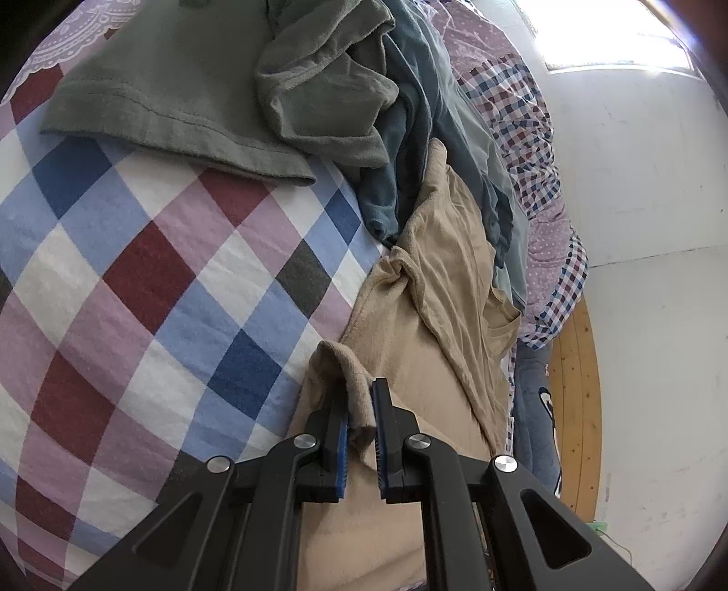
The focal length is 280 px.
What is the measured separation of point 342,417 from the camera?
9.3 cm

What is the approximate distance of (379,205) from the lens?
167mm

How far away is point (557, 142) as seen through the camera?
0.84 metres

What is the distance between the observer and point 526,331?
2.625ft

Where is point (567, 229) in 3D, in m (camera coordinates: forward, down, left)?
(0.816, -0.328, -0.799)

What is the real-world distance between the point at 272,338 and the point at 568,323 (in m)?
1.52

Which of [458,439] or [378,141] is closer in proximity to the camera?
[378,141]

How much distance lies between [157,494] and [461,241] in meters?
0.31

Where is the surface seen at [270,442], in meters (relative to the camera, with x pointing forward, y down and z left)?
(0.099, 0.050, 0.035)

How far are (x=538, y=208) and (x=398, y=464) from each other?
3.405 ft

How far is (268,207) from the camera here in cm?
10.3

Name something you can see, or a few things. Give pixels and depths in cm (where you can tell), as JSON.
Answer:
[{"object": "checked bedcover", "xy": [136, 254], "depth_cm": 6.3}, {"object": "grey-green shirt", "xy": [168, 86]}, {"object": "beige garment", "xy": [436, 291], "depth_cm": 22.4}]

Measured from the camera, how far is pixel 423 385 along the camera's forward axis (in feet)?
0.64

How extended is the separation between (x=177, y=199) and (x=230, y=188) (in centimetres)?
2.2

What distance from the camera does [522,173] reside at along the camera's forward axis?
26.37 inches

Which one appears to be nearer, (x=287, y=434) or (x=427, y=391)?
(x=287, y=434)

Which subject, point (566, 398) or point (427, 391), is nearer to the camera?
point (427, 391)

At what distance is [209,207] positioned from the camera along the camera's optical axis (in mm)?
82
